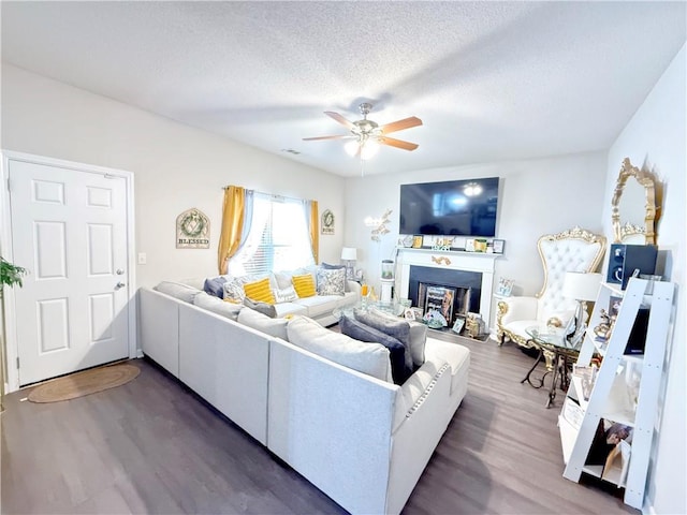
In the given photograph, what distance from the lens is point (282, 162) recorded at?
183 inches

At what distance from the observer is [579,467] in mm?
1765

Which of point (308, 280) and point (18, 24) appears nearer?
point (18, 24)

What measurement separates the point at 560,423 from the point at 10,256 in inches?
180

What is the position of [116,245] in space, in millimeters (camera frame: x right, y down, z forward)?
(-2346, -128, 2955)

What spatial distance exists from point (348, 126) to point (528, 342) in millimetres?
3105

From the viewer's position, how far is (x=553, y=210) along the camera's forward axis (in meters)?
3.95

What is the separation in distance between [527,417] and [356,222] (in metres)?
4.23

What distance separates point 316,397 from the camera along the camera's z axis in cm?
156

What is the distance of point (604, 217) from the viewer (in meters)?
3.50

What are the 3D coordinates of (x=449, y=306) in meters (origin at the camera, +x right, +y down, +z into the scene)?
(1.77, 0.82, 4.79)

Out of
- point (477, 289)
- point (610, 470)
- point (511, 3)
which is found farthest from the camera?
point (477, 289)

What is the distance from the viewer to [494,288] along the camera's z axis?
14.5 feet

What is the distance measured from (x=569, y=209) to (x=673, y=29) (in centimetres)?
264

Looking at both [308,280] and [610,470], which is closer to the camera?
[610,470]

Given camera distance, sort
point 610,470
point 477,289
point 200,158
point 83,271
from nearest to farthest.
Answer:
point 610,470, point 83,271, point 200,158, point 477,289

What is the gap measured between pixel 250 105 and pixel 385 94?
51.7 inches

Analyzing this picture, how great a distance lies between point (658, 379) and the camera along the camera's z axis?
1.57 meters

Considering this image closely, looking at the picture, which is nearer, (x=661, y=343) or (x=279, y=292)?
(x=661, y=343)

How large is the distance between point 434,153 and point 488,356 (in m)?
2.81

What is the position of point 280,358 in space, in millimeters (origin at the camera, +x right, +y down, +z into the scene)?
(-380, 614, 1730)

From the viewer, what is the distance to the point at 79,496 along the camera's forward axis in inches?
61.1

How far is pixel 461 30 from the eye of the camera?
1.67 m
